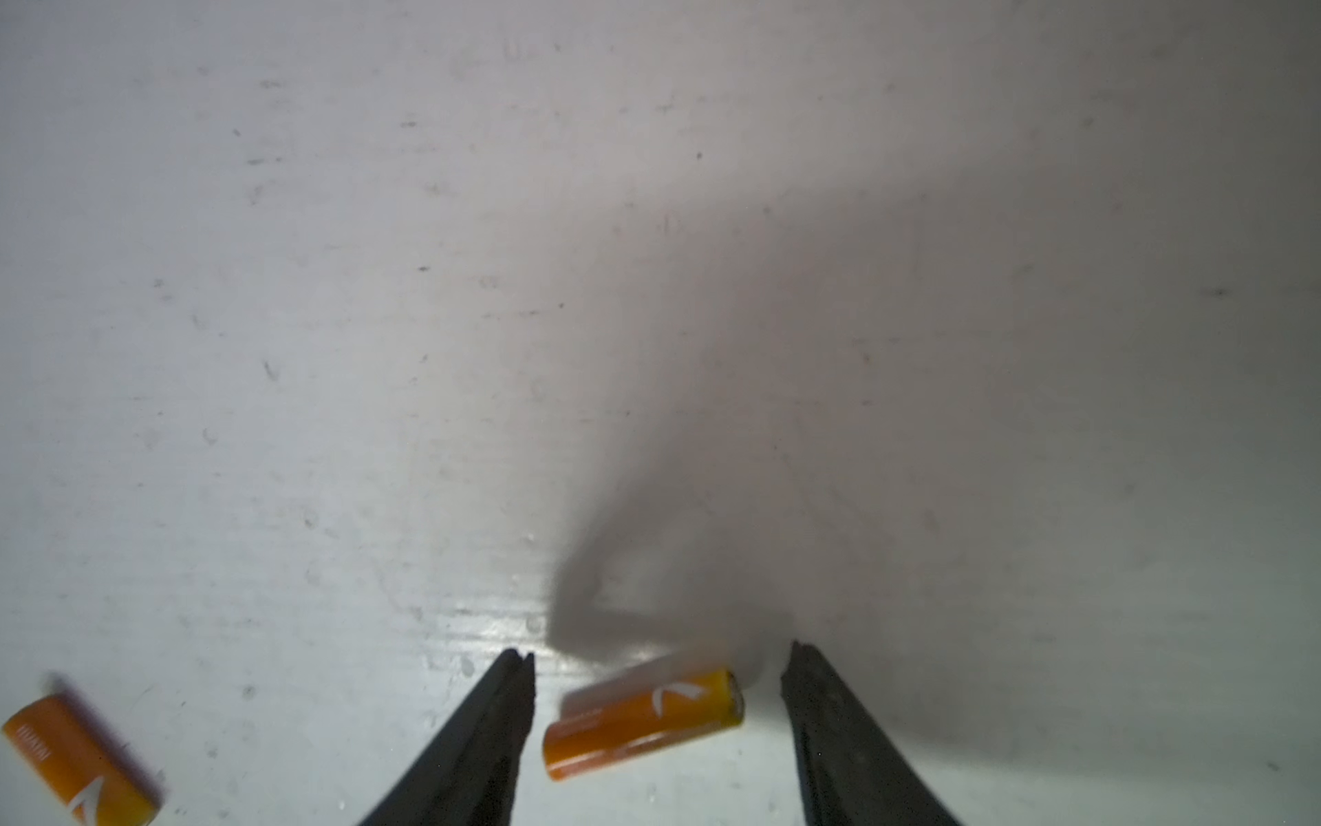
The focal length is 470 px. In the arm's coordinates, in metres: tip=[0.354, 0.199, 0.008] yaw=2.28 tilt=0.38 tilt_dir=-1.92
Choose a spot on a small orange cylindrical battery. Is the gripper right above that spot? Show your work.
Small orange cylindrical battery: at (694, 707)
Going straight down, the gripper lands at: (655, 663)
Gap right in the image ≈ 0.008 m
Gap up in the image ≈ -0.004 m
Image right, in the arm's axes = (cos(yaw), sin(yaw)) = (cos(2.28), sin(2.28)) = (-0.651, 0.759)
Image up, in the arm's axes = (-sin(yaw), cos(yaw)) = (-0.759, -0.651)
Move = gap right × image right + gap up × image up = 0.008 × (-0.651, 0.759) + (-0.004) × (-0.759, -0.651) = (-0.002, 0.009) m
New position = tip + move = (0.354, 0.199) + (-0.002, 0.009) = (0.352, 0.208) m
Distance to move = √((-0.002)² + 0.009²) = 0.009 m
Lined up (within 0.02 m)? 0.009 < 0.02, so yes
